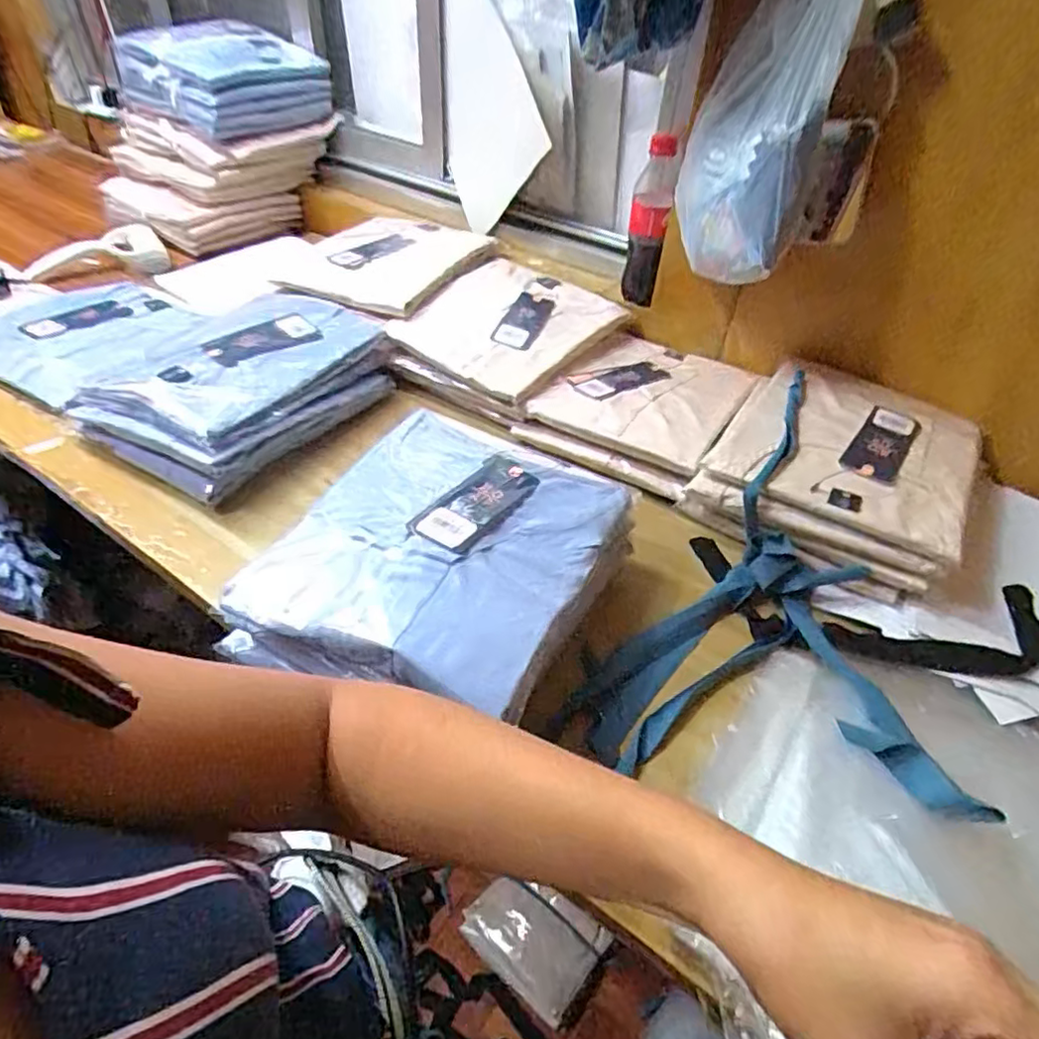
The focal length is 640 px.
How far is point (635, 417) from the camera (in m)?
0.70
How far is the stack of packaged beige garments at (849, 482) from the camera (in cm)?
63.0
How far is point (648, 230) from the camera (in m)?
0.76
